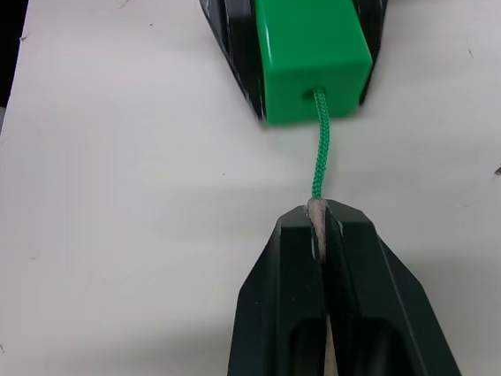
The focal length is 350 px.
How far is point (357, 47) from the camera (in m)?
0.095
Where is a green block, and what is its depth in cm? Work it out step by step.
Pixel: (313, 44)
Opposite edges: (262, 57), (367, 47)
Size in pixels = sqrt((367 - 262)^2 + (57 - 47)^2) = 105 px
Real size: about 2.9 cm
Distance from the camera = focal length * real size / size in pixels = 350 * 2.9 / 105 = 9.7 cm
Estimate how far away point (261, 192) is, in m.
0.107
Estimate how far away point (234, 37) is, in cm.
10.2
